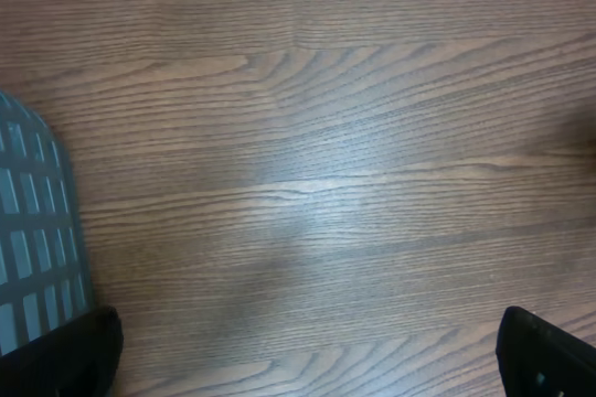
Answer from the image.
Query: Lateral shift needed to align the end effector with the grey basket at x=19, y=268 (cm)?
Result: About 16.2cm left.
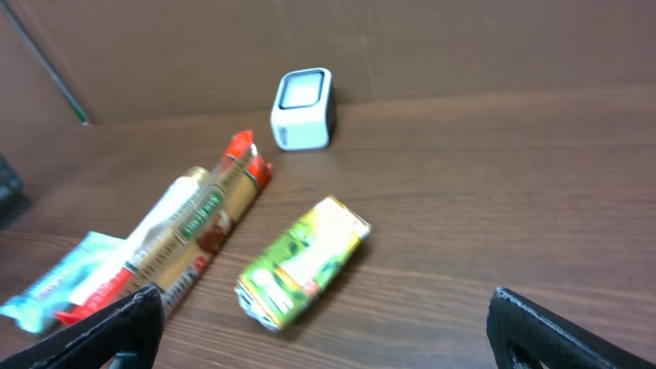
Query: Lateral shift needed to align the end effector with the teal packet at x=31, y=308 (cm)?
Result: About 31.3cm left.
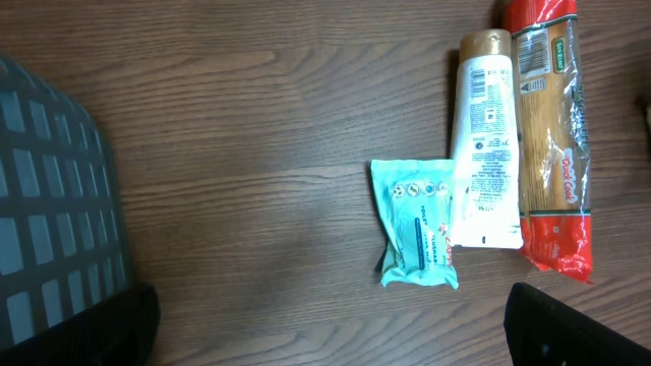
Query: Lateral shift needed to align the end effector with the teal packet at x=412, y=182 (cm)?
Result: About 8.3cm right.
